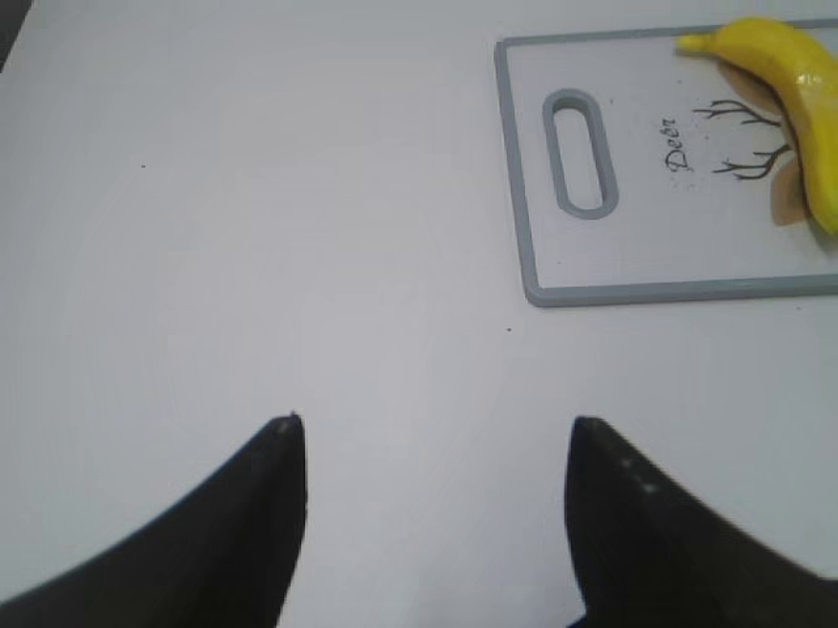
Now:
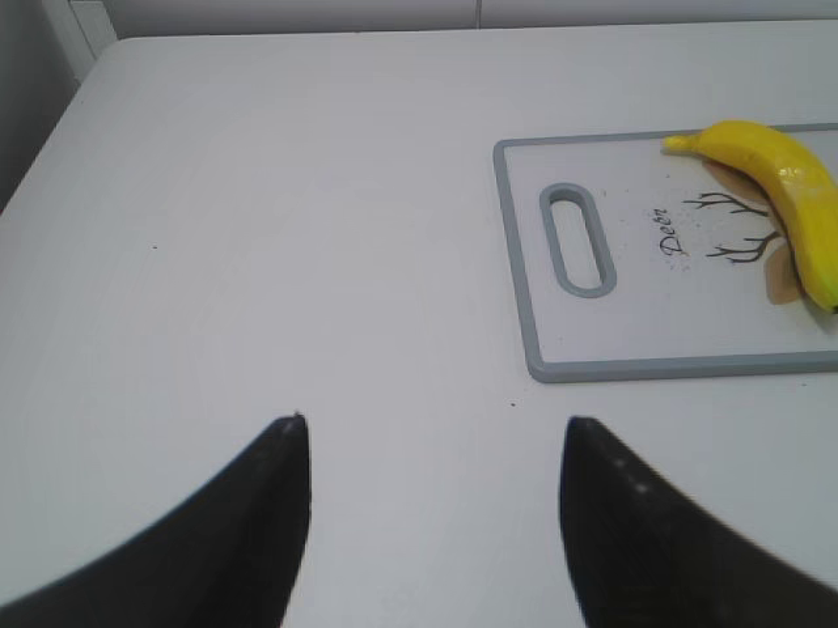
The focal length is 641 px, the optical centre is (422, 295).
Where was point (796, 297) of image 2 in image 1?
[801, 218]
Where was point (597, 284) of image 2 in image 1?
[598, 204]
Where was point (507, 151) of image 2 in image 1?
[509, 51]
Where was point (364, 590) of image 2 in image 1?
[366, 509]
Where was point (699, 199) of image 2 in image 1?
[710, 107]
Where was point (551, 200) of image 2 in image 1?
[555, 109]
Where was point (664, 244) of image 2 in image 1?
[670, 158]
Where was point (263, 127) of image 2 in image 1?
[246, 22]
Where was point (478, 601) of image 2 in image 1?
[472, 519]
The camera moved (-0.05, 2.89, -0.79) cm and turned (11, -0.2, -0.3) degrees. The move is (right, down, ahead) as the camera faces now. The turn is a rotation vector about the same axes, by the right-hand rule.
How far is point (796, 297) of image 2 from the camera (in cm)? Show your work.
Same point in image 1: (801, 218)
Lens distortion: small
Without the rotation = (801, 218) rotated by (-11, 0.2, 0.3) degrees = (802, 343)
Disparity in y = 343 − 297 = 46 px
Pixels from centre = 343 − 295 = 48 px
Depth = (focal length × move down − pixels from centre × move ahead) ÷ disparity = (641 × 2.89 − 48 × (-0.79)) ÷ 46 = (1852.49 − (-37.92)) ÷ 46 = 1890.41 ÷ 46 = 41.1 cm
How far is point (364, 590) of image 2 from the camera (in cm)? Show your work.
Same point in image 1: (366, 509)
Lens distortion: small
Without the rotation = (366, 509) rotated by (-11, 0.2, 0.3) degrees = (362, 657)
Disparity in y = 657 − 590 = 67 px
Pixels from centre = 657 − 295 = 362 px
Depth = (focal length × move down − pixels from centre × move ahead) ÷ disparity = (641 × 2.89 − 362 × (-0.79)) ÷ 67 = (1852.49 − (-285.98)) ÷ 67 = 2138.47 ÷ 67 = 31.9 cm
